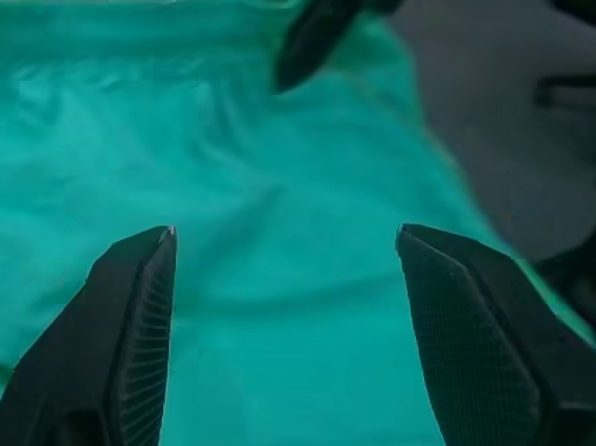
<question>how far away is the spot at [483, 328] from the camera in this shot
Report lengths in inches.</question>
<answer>roughly 3.0 inches</answer>
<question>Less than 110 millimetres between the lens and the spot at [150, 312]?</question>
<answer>yes</answer>
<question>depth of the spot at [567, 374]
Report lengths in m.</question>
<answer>roughly 0.067 metres</answer>
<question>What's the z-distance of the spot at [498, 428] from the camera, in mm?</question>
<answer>roughly 74 millimetres</answer>
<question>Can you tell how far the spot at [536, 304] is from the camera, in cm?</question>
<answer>roughly 7.7 centimetres</answer>
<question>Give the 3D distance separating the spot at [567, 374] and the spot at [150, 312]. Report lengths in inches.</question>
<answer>roughly 2.1 inches</answer>
